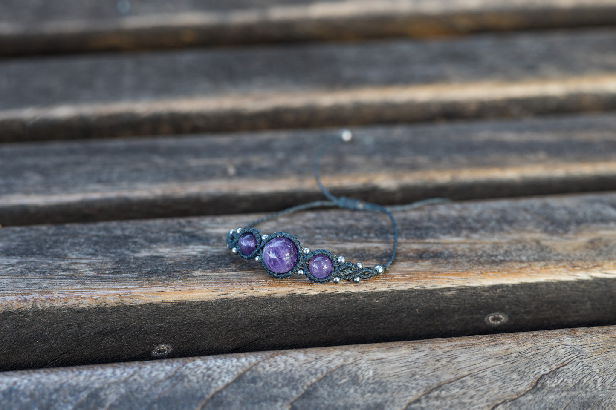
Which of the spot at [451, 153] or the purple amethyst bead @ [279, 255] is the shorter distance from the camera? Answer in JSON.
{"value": "purple amethyst bead @ [279, 255]"}

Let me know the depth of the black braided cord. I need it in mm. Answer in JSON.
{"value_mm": 211}

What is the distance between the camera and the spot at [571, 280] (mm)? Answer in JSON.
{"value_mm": 208}

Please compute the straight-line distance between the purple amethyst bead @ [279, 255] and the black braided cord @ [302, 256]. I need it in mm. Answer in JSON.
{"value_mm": 10}

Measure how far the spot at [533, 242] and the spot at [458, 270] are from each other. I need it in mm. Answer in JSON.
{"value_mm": 38}

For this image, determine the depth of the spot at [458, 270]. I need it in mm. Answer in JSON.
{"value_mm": 209}

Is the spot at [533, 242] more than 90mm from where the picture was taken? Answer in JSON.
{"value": true}

